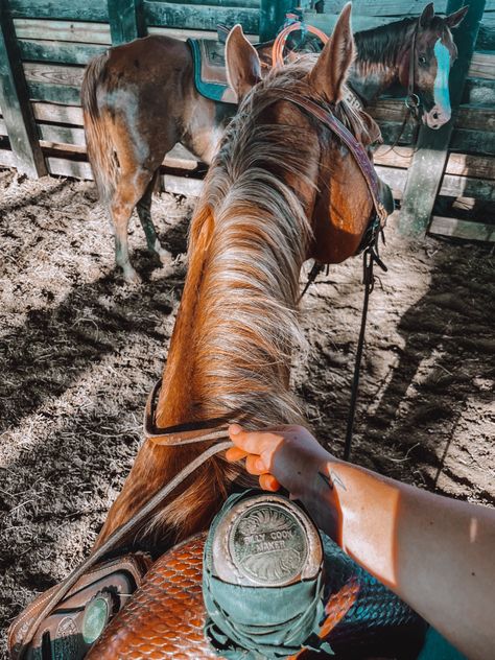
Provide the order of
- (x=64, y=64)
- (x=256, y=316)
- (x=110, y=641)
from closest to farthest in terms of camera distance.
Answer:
(x=110, y=641)
(x=256, y=316)
(x=64, y=64)

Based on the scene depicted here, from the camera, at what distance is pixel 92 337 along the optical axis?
9.98 ft

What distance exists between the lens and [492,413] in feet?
8.25

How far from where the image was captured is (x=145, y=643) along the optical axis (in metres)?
0.59

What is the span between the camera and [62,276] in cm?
359

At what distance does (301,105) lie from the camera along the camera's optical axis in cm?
123

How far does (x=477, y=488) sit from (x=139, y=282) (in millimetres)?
2929

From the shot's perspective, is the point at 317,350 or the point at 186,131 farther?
the point at 186,131

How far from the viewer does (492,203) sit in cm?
451

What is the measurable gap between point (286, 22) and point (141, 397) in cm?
321

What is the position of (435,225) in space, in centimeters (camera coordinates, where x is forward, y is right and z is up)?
(413, 195, 109)

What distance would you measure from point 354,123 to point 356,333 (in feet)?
6.18

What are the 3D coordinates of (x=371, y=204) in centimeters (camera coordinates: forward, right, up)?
(152, 47, 48)

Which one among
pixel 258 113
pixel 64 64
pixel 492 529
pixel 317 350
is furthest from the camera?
pixel 64 64

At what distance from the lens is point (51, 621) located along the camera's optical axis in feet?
2.72

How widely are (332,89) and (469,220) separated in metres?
3.49

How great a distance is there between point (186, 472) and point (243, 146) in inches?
35.9

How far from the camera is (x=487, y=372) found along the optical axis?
9.10 ft

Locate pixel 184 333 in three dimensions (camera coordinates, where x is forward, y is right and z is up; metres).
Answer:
(1.01, -0.16, -0.01)

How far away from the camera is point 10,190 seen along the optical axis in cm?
477

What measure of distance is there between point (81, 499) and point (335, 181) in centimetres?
200

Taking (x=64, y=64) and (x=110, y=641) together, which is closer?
(x=110, y=641)

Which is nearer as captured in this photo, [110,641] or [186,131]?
[110,641]
